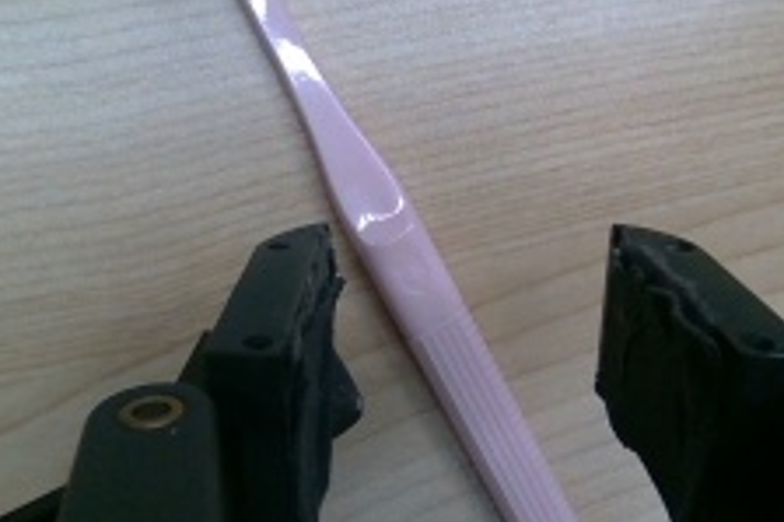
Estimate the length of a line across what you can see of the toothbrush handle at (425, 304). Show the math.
Real size ≈ 1.2 cm
Endpoints: (401, 318), (456, 288)
Size in the image = sqrt((456 - 401)^2 + (318 - 288)^2) = 63 px
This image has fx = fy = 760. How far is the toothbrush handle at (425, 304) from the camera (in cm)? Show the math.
Distance from the camera = focal length * real size / size in the image = 760 * 1.2 / 63 = 14.5 cm
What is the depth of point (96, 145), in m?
0.126
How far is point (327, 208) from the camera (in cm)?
13.6
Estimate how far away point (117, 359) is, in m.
0.130
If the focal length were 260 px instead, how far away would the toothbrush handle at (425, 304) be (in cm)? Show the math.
Distance from the camera = focal length * real size / size in the image = 260 * 1.2 / 63 = 5.0 cm
